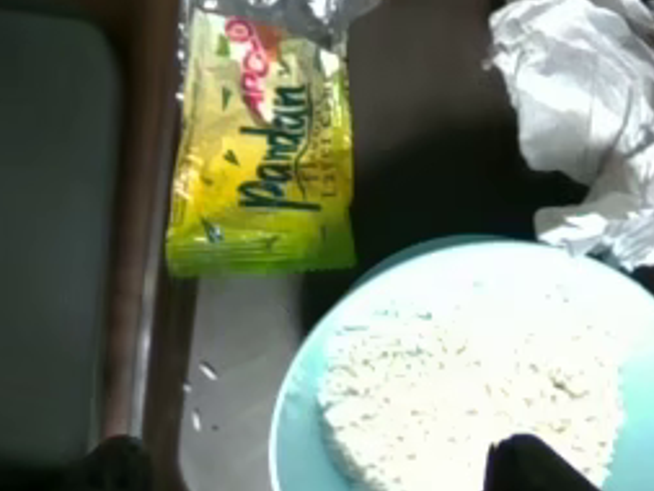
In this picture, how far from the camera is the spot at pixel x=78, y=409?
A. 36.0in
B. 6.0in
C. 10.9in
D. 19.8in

C

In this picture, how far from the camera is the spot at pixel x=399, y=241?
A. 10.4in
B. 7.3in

A

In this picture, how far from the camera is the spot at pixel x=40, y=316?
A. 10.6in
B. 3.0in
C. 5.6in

A

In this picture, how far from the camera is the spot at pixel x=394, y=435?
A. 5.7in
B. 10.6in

B

